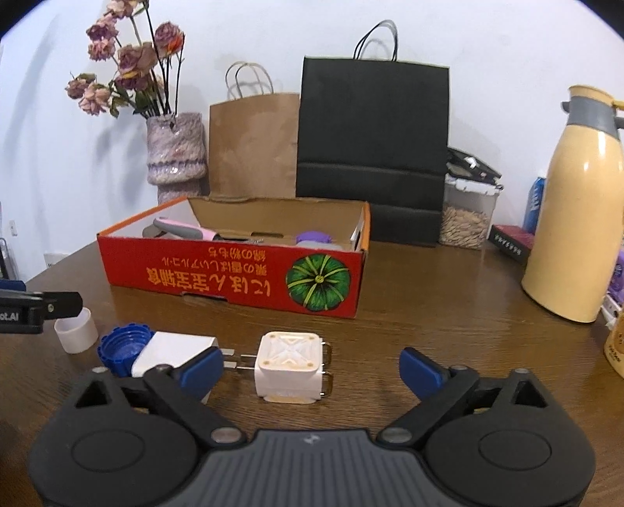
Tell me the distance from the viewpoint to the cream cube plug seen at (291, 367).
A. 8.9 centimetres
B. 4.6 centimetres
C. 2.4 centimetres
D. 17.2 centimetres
D. 17.2 centimetres
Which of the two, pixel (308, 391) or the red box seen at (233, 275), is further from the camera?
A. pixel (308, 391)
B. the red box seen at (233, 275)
B. the red box seen at (233, 275)
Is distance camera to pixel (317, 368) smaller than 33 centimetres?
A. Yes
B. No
A. Yes
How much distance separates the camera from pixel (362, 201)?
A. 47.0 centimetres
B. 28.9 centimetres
A. 47.0 centimetres
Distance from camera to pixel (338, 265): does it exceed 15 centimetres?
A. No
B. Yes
B. Yes
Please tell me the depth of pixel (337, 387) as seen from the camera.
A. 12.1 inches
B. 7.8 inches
B. 7.8 inches
